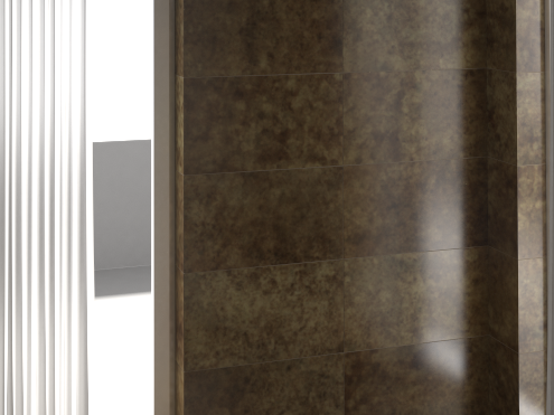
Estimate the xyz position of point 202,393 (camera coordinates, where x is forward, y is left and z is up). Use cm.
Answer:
(382, 28, -66)

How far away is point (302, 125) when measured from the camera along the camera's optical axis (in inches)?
147

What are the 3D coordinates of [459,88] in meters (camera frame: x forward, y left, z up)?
(3.94, -0.73, 0.47)

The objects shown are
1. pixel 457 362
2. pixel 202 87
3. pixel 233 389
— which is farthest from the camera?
pixel 457 362

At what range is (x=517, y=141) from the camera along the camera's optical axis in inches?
151

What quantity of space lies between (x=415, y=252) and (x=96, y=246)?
2.76 m

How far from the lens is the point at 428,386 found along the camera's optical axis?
164 inches

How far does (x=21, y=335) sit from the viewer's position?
3480 mm

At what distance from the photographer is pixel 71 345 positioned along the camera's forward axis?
3.56 metres

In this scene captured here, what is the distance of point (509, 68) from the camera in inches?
150

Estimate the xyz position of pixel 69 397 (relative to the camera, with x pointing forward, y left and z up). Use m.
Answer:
(3.59, 0.72, -0.64)

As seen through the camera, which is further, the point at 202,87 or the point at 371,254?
the point at 371,254

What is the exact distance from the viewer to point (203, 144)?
3.61 metres

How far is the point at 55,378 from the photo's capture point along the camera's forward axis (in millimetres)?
3597

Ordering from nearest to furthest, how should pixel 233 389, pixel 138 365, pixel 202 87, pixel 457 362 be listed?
pixel 202 87 → pixel 233 389 → pixel 457 362 → pixel 138 365

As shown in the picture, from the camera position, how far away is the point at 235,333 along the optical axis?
3814mm

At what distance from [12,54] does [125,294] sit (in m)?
2.72

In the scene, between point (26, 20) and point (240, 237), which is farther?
point (240, 237)

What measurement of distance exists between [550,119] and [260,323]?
4.28 ft

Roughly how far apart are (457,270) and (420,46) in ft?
2.97

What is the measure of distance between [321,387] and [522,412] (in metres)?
0.77

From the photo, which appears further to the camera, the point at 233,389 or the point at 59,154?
the point at 233,389

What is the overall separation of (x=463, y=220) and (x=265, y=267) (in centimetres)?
85
